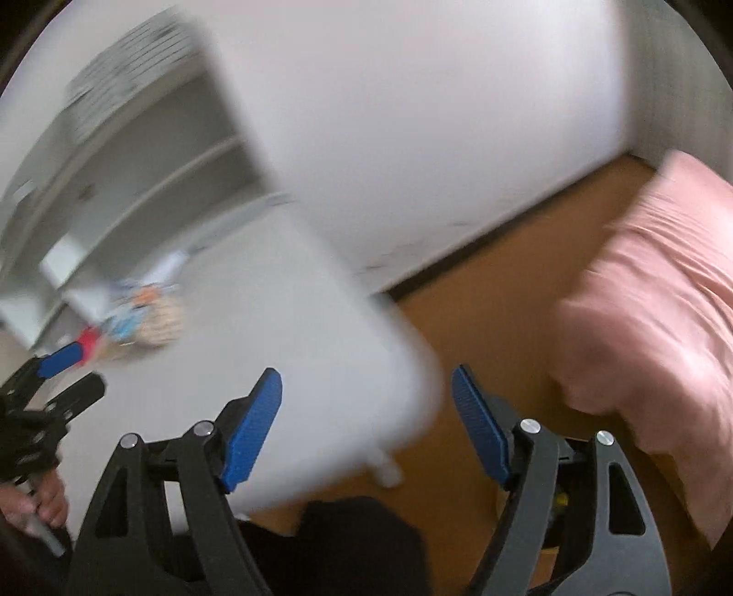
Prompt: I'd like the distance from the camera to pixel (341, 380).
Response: I'd estimate 19.2 cm.

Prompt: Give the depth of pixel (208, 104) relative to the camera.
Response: Roughly 39.3 cm from the viewpoint.

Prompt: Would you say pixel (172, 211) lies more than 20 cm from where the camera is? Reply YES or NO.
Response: YES.

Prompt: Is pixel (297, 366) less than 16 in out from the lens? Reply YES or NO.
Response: YES.

